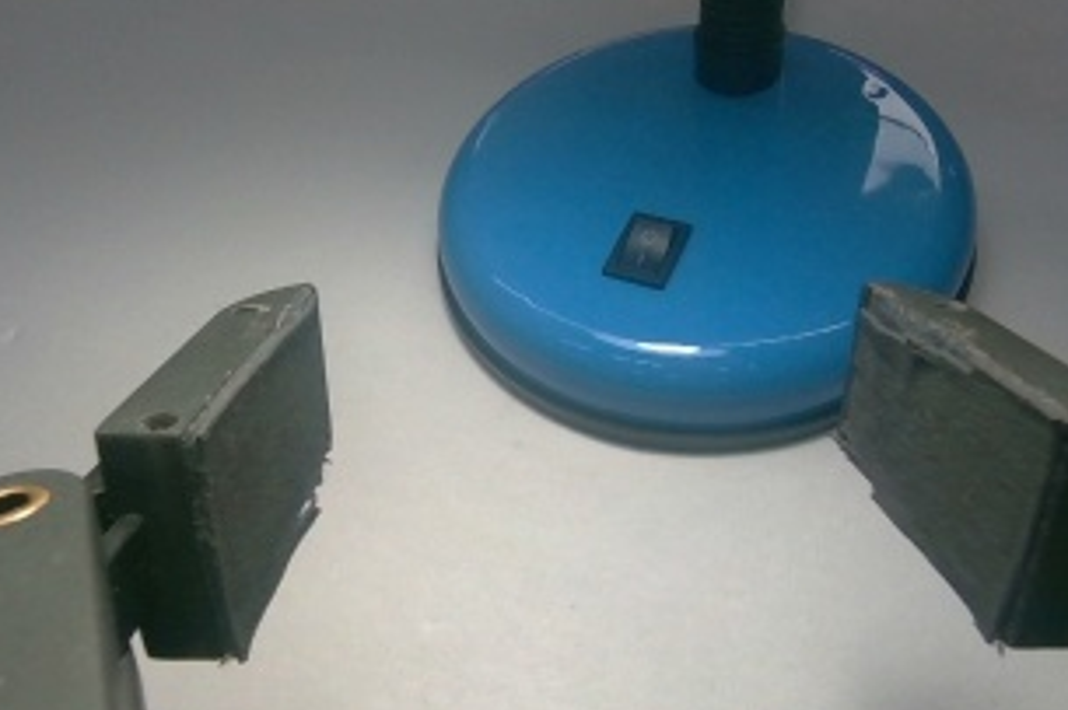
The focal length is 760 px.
> How far from the camera would you say the black switch is?
18 cm, roughly.
